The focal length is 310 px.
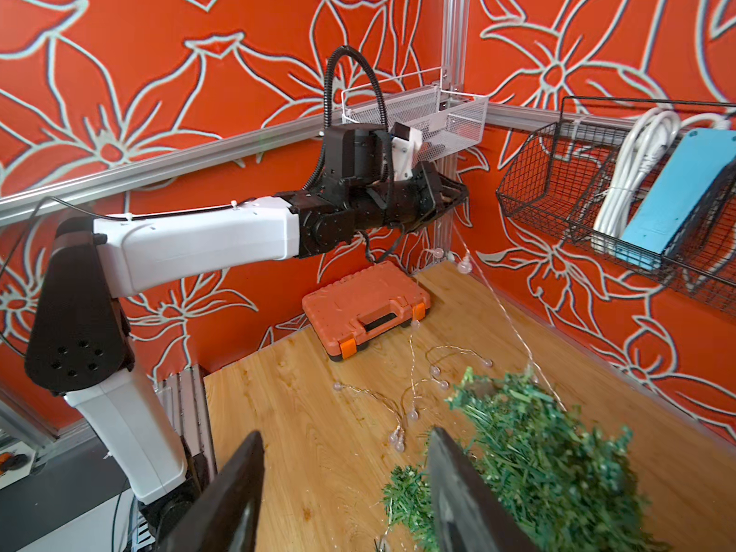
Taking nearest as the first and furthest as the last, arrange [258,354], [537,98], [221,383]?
[537,98] < [221,383] < [258,354]

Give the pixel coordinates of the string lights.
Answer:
(414, 383)

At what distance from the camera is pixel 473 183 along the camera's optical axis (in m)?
0.792

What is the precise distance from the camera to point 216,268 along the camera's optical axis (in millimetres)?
303

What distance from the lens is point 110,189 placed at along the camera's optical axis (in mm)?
459

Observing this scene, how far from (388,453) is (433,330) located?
0.283 m

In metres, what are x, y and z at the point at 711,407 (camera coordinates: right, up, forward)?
(0.551, -0.198, 0.545)

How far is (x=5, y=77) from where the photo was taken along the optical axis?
0.365 metres

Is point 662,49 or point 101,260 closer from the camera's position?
point 101,260

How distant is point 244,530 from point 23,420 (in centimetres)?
78.4

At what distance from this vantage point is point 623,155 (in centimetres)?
42.1

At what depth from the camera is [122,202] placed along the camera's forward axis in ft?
1.623

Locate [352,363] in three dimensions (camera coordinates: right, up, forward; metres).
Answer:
(-0.036, -0.177, 0.683)

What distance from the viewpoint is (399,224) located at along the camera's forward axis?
434mm

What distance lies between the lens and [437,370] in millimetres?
654

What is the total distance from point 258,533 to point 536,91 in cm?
83.4

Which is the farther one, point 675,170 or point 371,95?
point 371,95

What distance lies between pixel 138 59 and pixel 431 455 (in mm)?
596
